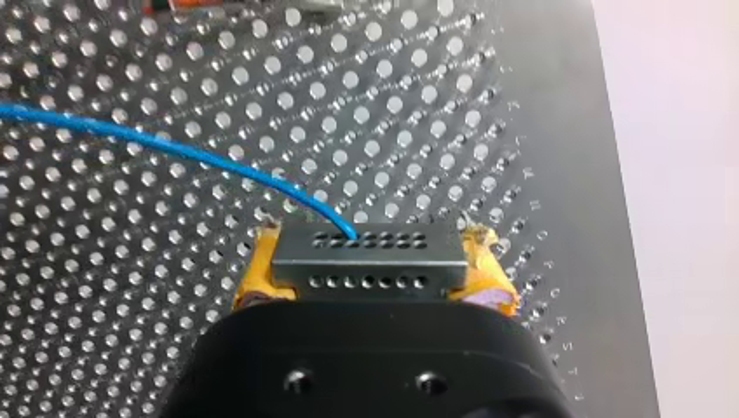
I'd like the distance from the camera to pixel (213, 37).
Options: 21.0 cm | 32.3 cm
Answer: 32.3 cm
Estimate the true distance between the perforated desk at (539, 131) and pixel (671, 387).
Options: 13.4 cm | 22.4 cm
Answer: 22.4 cm
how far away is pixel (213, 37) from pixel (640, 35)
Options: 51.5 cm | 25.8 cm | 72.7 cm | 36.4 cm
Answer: 25.8 cm
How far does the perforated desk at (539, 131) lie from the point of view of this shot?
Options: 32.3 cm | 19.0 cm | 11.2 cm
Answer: 32.3 cm
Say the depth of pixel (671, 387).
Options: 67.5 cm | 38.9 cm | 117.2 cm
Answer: 38.9 cm
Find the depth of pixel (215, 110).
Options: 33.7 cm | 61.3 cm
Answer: 33.7 cm
